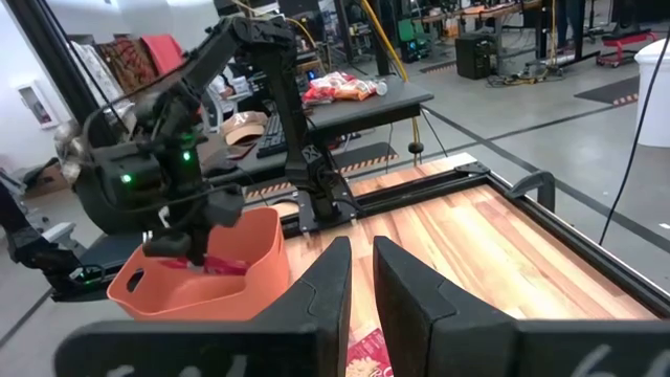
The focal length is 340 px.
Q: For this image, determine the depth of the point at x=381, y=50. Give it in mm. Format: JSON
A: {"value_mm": 1343}
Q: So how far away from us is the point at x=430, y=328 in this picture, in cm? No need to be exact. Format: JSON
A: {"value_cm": 6}
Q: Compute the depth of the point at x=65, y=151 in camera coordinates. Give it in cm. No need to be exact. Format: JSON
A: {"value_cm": 154}
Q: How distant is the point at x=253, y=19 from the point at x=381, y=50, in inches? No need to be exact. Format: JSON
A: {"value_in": 36}
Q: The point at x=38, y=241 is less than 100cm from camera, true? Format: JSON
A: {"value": true}
